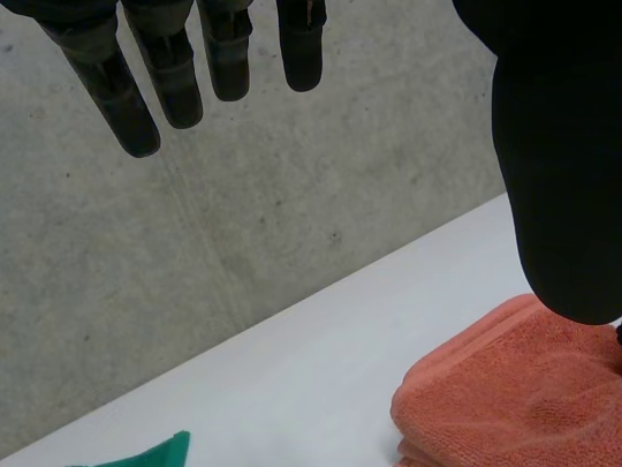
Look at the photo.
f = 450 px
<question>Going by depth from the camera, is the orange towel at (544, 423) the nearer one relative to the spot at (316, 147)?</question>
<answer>Yes</answer>
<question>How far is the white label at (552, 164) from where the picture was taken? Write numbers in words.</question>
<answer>Not visible</answer>
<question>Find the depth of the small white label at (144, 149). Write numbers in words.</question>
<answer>Can't see any small white label</answer>
